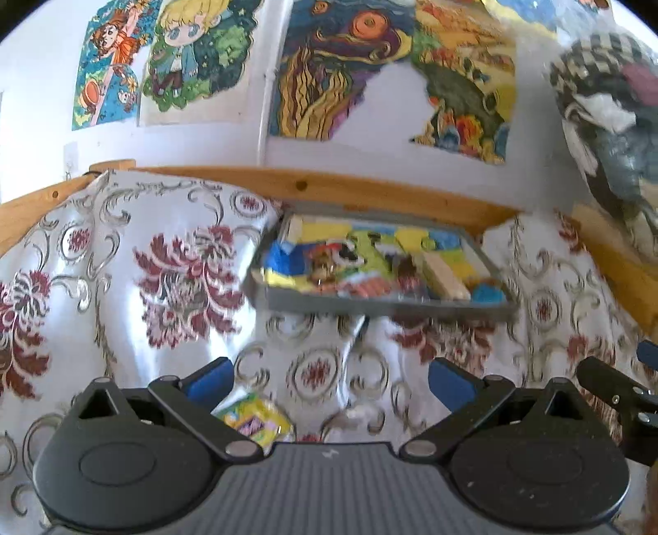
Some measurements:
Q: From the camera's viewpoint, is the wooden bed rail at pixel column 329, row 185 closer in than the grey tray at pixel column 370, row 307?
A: No.
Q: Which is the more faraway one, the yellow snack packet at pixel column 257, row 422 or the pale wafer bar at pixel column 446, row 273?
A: The pale wafer bar is more distant.
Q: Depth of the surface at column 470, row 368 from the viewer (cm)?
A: It's 33.5 cm away.
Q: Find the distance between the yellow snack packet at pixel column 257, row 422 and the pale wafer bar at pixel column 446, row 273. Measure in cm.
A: 33.0 cm
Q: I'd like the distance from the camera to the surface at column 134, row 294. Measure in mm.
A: 290 mm, roughly.
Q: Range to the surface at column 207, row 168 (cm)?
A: About 51.4 cm.
